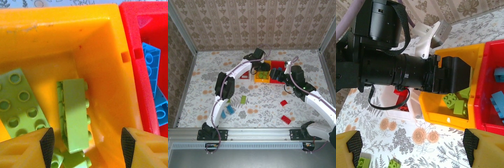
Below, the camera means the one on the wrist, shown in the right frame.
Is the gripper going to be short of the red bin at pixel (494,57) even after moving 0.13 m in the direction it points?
yes
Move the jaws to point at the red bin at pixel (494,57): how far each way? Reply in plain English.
Just 0.174 m right and 0.002 m up.
